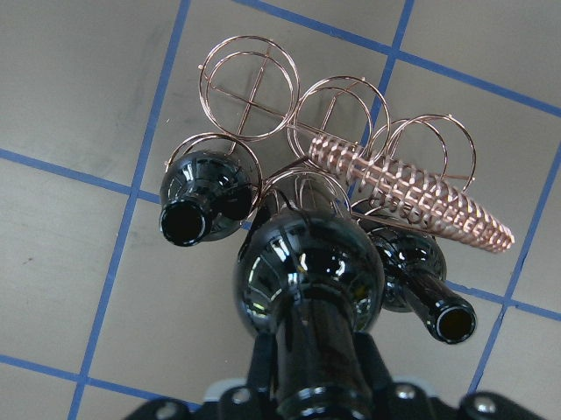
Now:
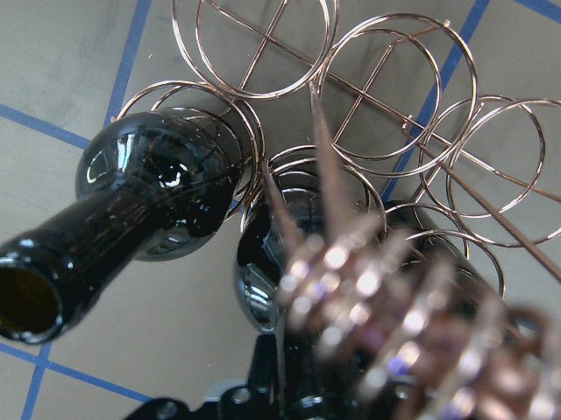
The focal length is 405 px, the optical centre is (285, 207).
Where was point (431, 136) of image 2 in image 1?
[371, 157]
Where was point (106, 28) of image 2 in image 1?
[135, 104]
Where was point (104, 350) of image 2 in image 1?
[137, 359]
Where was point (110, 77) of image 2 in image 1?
[139, 138]
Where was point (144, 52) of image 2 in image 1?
[163, 118]
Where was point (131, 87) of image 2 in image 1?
[154, 144]
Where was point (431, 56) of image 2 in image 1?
[362, 102]
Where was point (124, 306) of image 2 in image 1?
[153, 317]
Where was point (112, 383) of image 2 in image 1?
[144, 390]
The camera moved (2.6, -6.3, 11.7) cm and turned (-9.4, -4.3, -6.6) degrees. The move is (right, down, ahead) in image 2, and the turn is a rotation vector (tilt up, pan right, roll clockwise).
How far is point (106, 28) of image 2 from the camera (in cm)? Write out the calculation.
Same point in image 1: (135, 104)
Lens distortion: small
With the camera's turn undone = (135, 104) rotated by (9.4, 4.3, 6.6) degrees = (178, 17)
Disparity in x = 178 - 106 = 72 px
Pixels from centre = 178 - 285 = -107 px
Depth = (focal length * move right - pixels from centre * move ahead) / disparity = (405 * 2.6 - (-107) * 11.7) / 72 = (1053 - (-1251.9)) / 72 = 2304.9 / 72 = 32.0 cm
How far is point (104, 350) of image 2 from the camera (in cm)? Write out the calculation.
Same point in image 1: (137, 359)
Lens distortion: small
With the camera's turn undone = (137, 359) rotated by (9.4, 4.3, 6.6) degrees = (164, 270)
Disparity in y = 270 - 350 = -80 px
Pixels from centre = 270 - 207 = 63 px
Depth = (focal length * move down - pixels from centre * move ahead) / disparity = (405 * (-6.3) - 63 * 11.7) / (-80) = (-2551.5 - 737.1) / (-80) = -3288.6 / (-80) = 41.1 cm
